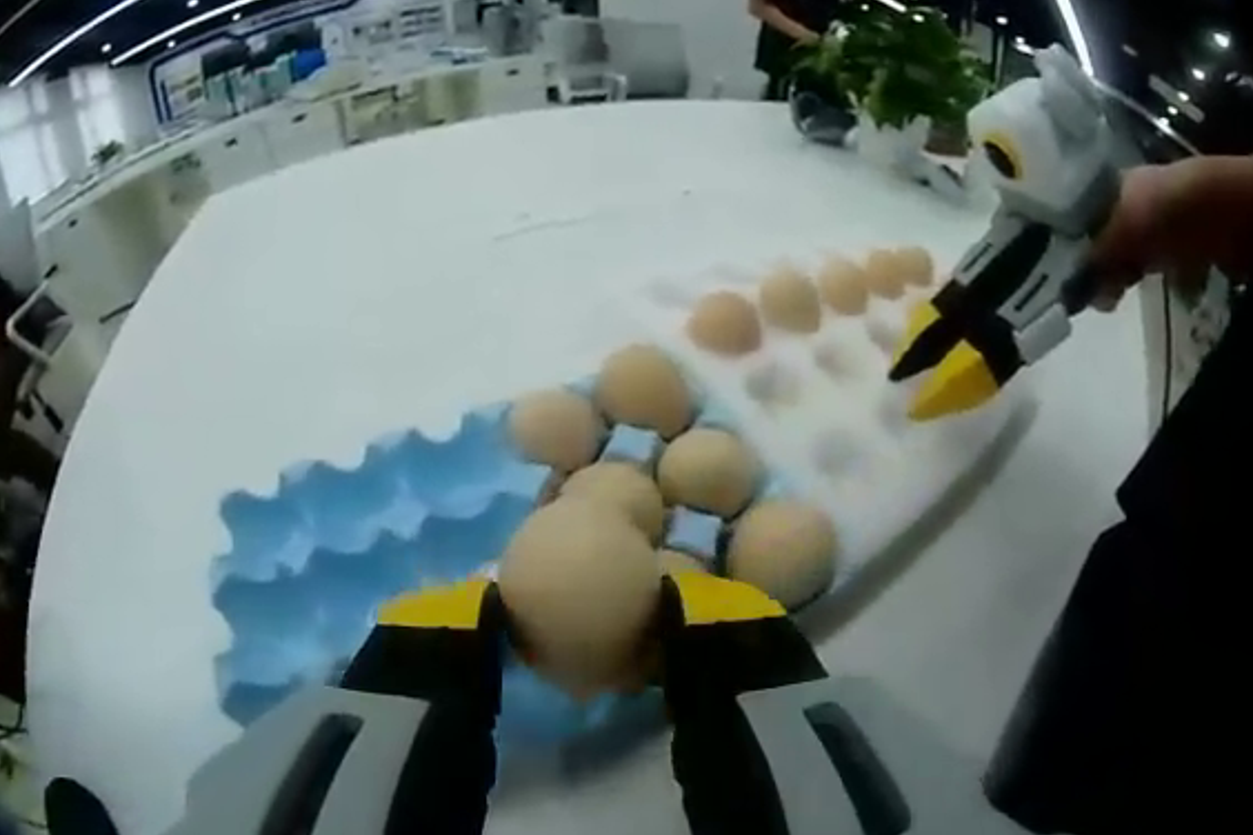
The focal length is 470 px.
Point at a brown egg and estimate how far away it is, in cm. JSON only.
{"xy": [640, 389], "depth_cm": 20.3}
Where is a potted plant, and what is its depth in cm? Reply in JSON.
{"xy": [903, 67], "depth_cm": 51.1}
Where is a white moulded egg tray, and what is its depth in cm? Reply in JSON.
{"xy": [814, 405], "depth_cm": 21.2}
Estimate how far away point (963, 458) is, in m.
0.176
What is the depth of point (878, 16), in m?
0.544
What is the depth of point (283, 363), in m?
0.302
